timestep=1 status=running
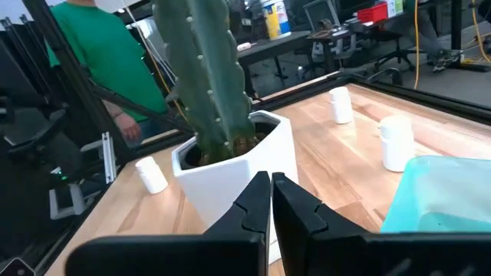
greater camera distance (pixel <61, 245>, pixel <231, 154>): pixel <61, 245>
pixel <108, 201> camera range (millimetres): 557
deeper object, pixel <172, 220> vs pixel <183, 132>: pixel <183, 132>
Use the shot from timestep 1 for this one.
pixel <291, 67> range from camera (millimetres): 3926
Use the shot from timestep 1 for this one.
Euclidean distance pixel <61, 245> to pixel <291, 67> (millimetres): 3845
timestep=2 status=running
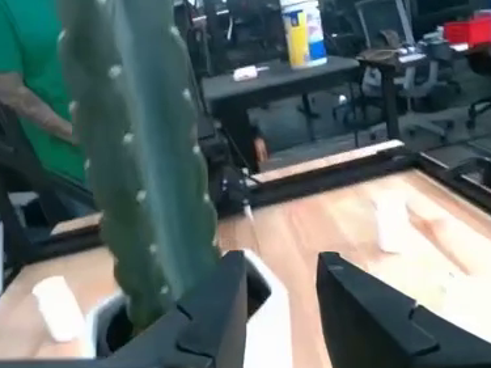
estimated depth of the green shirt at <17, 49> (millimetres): 1398
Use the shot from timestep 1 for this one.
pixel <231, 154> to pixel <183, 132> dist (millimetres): 543
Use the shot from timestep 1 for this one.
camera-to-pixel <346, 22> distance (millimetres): 2476
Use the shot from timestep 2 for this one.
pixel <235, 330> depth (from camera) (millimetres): 79
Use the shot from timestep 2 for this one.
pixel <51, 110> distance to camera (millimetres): 1441
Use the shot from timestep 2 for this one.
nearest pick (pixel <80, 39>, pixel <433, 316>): pixel <433, 316>
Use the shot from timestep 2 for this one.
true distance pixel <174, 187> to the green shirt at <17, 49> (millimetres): 1432
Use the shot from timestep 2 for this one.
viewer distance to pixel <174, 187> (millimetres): 236
